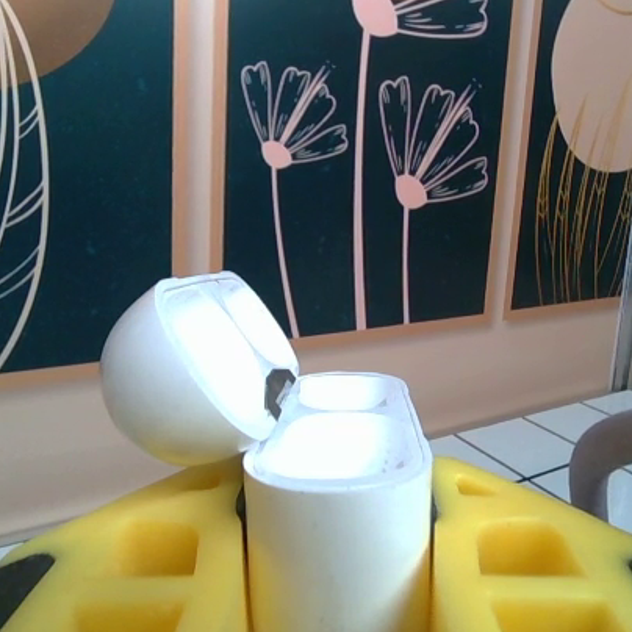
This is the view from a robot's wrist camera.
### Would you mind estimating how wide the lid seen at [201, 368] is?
27mm

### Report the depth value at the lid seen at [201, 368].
79mm

